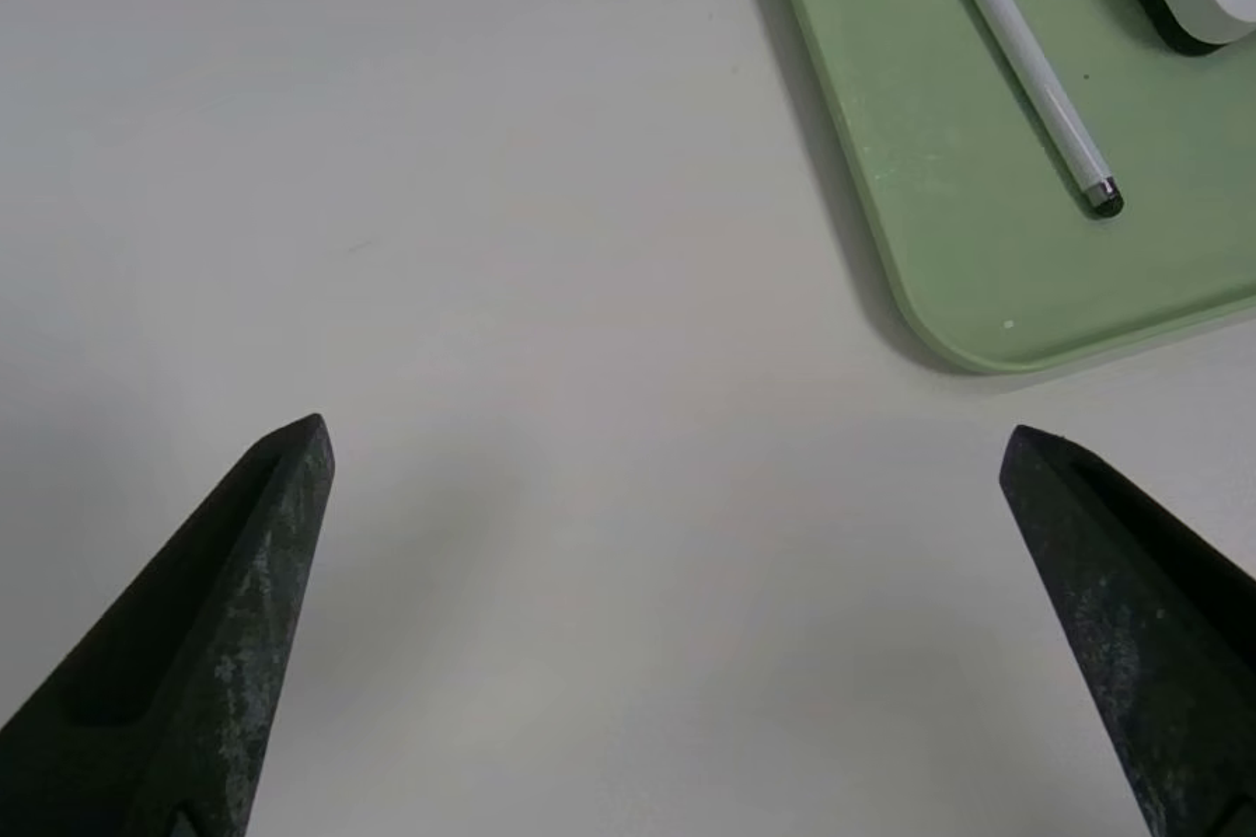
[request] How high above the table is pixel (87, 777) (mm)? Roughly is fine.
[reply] Its height is 190 millimetres.
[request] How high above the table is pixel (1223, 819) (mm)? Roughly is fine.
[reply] Its height is 180 millimetres.
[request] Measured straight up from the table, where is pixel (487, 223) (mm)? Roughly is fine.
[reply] It's 0 millimetres up.
